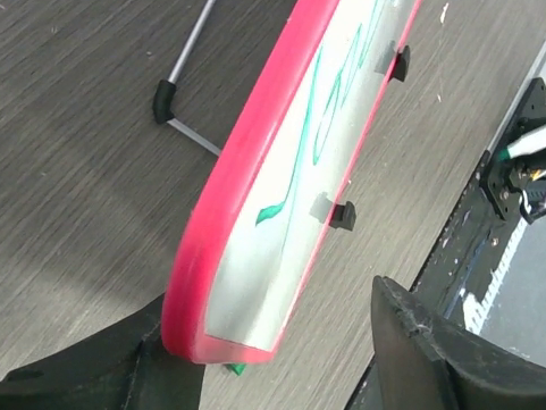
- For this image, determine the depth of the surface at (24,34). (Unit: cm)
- 26.3 centimetres
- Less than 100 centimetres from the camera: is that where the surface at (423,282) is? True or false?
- true
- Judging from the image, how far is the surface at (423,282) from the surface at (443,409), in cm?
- 41.9 centimetres
